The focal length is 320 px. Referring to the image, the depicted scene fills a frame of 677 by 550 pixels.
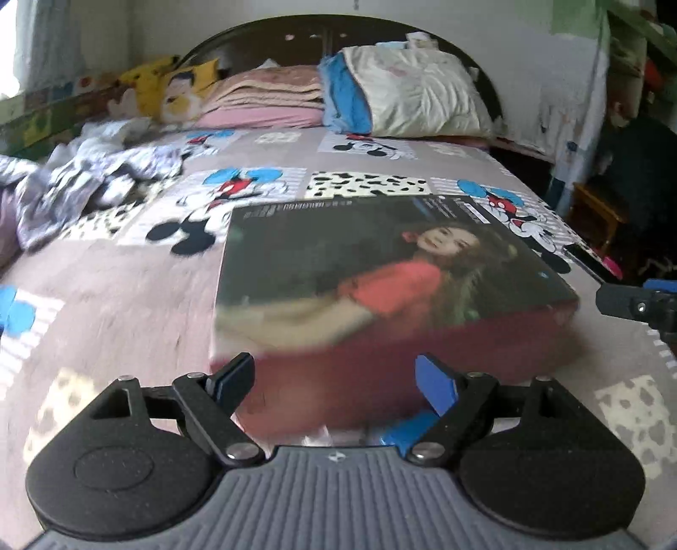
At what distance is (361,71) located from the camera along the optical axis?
3.446ft

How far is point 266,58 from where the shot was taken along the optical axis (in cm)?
130.8

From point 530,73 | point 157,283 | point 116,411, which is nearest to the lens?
point 116,411

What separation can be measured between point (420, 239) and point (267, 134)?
936 mm

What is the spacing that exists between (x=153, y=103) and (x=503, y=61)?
194.9cm

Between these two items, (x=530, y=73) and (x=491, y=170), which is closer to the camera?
(x=491, y=170)

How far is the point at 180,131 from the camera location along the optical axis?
3.758 feet

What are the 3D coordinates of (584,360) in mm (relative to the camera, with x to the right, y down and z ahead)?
(300, 95, 286)

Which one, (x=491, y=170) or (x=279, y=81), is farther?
(x=279, y=81)

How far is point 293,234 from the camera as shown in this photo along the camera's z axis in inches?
10.58

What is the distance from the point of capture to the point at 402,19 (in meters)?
1.225

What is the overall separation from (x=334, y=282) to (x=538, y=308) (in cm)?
15.2

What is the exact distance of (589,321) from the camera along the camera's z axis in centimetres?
33.9

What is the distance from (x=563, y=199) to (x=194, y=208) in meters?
1.726

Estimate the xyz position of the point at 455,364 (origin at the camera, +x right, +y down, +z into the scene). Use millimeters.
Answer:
(85, 59, 209)

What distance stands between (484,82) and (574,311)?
1762 mm

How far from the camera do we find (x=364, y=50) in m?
1.106

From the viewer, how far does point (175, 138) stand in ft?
3.392

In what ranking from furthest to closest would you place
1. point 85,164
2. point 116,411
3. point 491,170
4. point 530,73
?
point 530,73 → point 491,170 → point 85,164 → point 116,411

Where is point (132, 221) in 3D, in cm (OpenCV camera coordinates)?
(-38.4, -11.3, 50.3)

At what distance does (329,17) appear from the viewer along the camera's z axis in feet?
4.009

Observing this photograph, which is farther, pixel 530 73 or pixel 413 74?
pixel 530 73

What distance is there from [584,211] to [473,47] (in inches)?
42.45
